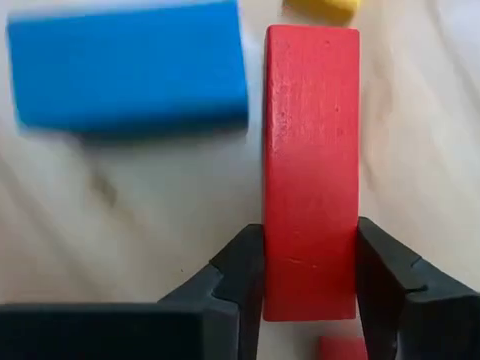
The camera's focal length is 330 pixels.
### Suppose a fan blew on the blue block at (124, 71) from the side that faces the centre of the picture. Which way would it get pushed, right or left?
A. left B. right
A

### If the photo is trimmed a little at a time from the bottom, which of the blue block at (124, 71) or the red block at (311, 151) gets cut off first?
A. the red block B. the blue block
A

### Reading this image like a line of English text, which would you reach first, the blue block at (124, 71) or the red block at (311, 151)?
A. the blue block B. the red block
A

